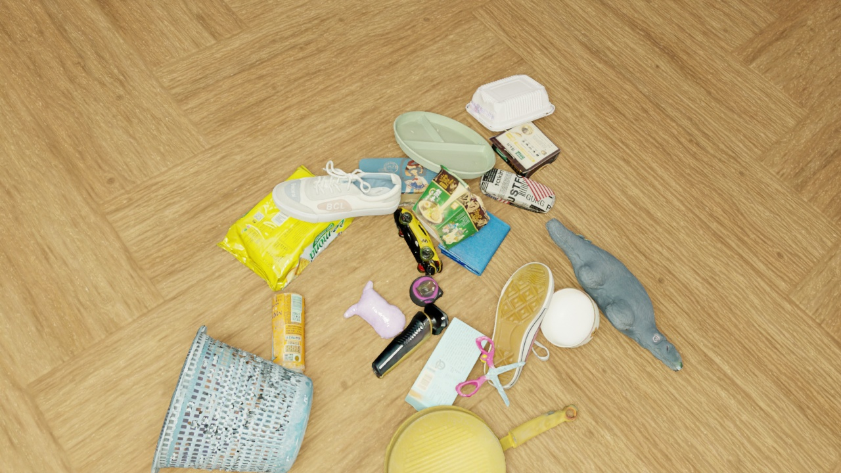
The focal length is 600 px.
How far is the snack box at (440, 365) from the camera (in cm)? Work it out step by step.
Edge pixels: (469, 325), (419, 410)
Real size: about 17.6 cm
Apparent size = sqrt((469 - 419)^2 + (410 - 325)^2) = 99 px
Depth = focal length * real size / apparent size = 600 * 17.6 / 99 = 106.7 cm
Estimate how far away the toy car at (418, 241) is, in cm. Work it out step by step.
Edge pixels: (398, 207), (435, 273)
Real size: about 14.9 cm
Apparent size = sqrt((435 - 398)^2 + (273 - 207)^2) = 76 px
Depth = focal length * real size / apparent size = 600 * 14.9 / 76 = 117.6 cm
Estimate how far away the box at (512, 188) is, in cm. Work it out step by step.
Edge pixels: (480, 178), (554, 203)
Real size: about 16.4 cm
Apparent size = sqrt((554 - 480)^2 + (203 - 178)^2) = 78 px
Depth = focal length * real size / apparent size = 600 * 16.4 / 78 = 126.2 cm
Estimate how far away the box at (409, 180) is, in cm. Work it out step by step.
Edge pixels: (362, 158), (418, 199)
Real size: about 14.3 cm
Apparent size = sqrt((418 - 362)^2 + (199 - 158)^2) = 69 px
Depth = focal length * real size / apparent size = 600 * 14.3 / 69 = 124.3 cm
